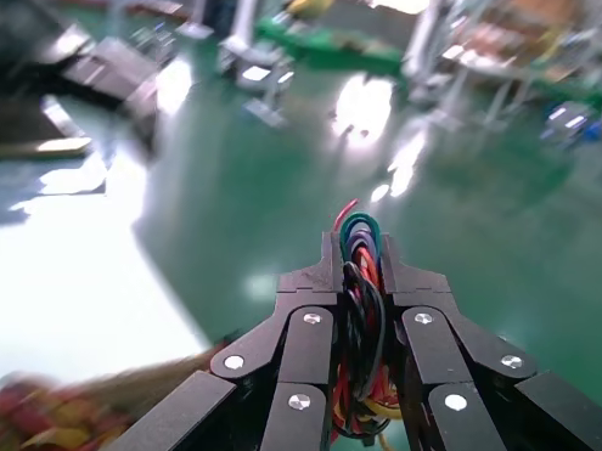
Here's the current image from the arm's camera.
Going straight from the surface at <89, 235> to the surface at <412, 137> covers 3.57 m.
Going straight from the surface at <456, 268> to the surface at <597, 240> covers 1.41 m.
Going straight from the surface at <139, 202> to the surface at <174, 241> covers 0.34 m.
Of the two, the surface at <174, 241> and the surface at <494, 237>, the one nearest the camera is the surface at <174, 241>.
